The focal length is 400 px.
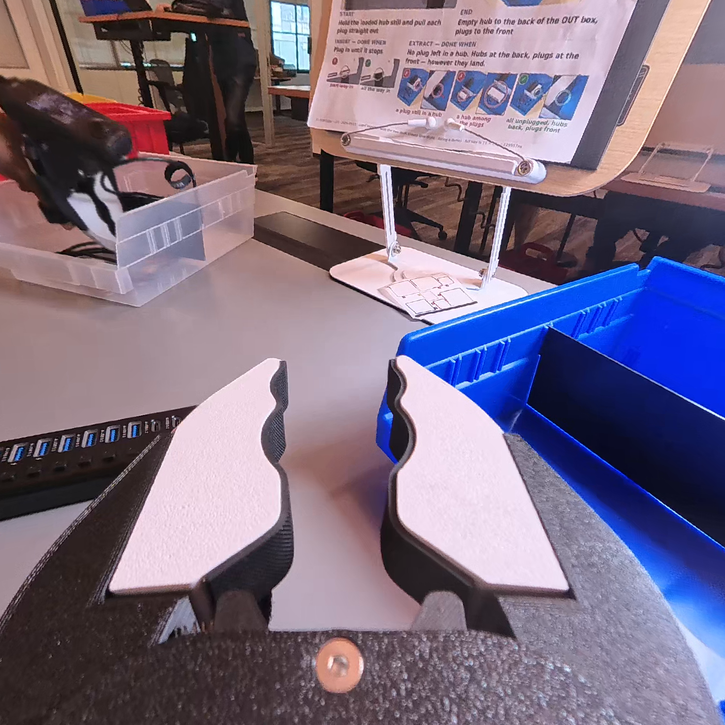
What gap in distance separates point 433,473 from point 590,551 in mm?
29

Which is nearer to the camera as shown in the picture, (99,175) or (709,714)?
(709,714)

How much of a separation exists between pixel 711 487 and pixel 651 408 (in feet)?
0.176

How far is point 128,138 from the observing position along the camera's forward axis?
0.406 metres

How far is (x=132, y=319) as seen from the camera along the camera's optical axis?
42.0 cm

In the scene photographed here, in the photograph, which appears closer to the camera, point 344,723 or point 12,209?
point 344,723

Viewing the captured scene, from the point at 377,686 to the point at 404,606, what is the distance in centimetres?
18.5

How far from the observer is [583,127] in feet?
1.147

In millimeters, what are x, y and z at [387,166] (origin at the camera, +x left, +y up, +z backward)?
(-28, 229, -486)

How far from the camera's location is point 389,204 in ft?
1.726

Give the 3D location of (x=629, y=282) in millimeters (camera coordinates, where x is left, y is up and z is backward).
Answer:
(-220, 64, -348)

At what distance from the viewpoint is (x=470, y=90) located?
38.9 cm

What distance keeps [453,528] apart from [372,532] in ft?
0.604

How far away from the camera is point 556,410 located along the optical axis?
0.319 m

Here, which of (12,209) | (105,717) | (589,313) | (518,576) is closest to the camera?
(105,717)

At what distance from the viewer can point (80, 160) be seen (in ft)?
1.429

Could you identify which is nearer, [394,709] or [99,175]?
[394,709]

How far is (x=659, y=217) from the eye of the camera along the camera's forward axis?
1.473 m

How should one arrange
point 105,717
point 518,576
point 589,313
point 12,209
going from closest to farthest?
point 105,717 < point 518,576 < point 589,313 < point 12,209

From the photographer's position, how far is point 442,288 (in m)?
0.506

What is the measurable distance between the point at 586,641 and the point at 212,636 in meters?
0.052

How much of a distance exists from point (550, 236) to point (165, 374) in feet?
10.568

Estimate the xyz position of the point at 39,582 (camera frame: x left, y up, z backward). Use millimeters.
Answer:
(51, -35, -57)
